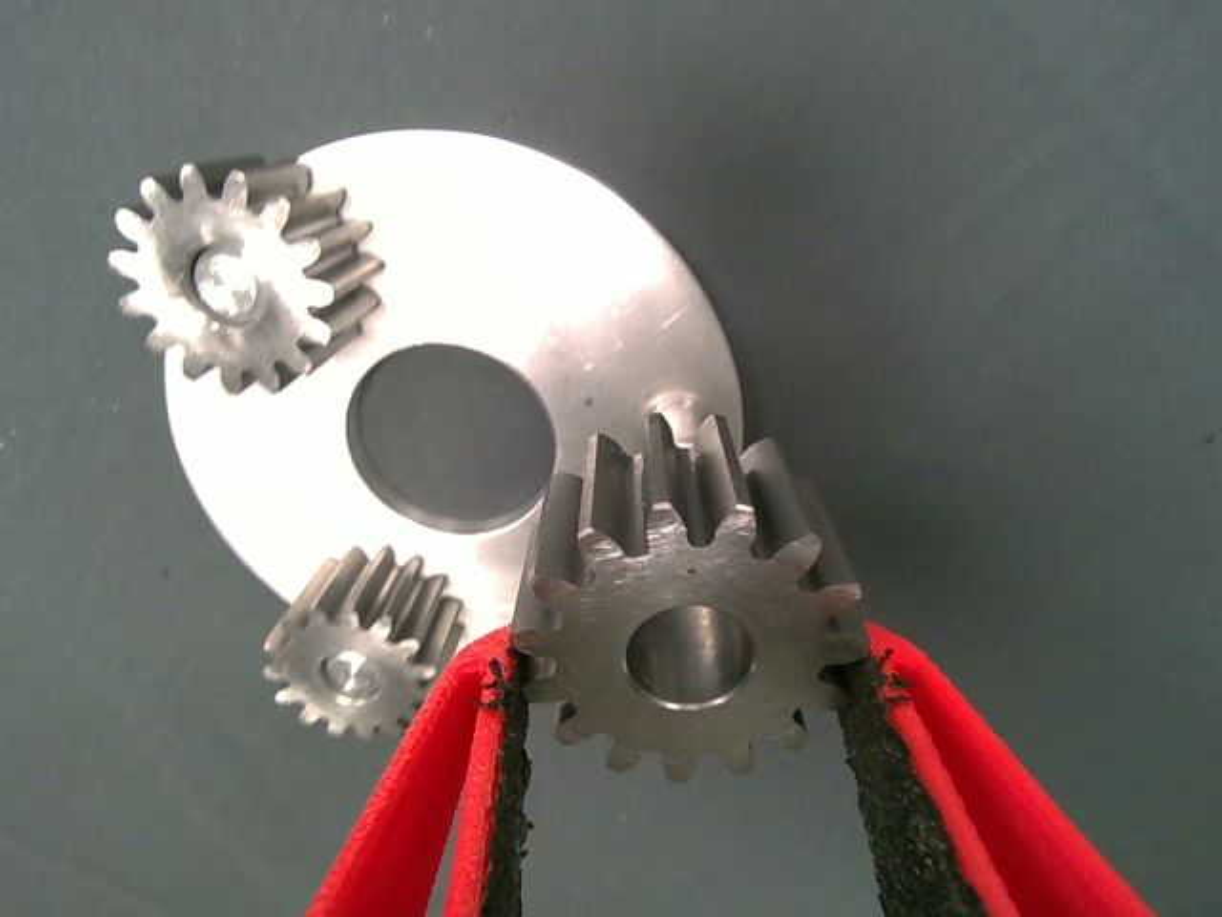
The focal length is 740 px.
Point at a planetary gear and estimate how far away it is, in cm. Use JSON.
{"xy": [676, 545], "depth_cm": 7.8}
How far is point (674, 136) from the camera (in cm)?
15.0
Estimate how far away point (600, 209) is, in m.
0.15
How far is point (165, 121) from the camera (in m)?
0.15
